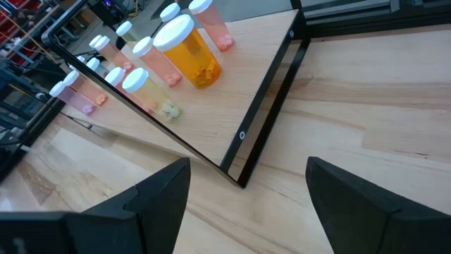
lateral delta fingertips to the cap at pixel <174, 32>
I need it in cm.
Answer:
5 cm left
if the hand moves 20 cm straight ahead, does it still fall short of the cap at pixel <174, 32>
Yes or no?
Answer:
No
How far up or down in the gripper frame must the TCP shift to be aligned with the cap at pixel <174, 32> in cm?
Answer:
6 cm up
Determine the vertical component, in the gripper camera image, of the pink medicine bottle at pixel <146, 52>'s offset from the gripper's pointing line. I need it in cm.
Answer:
4 cm up
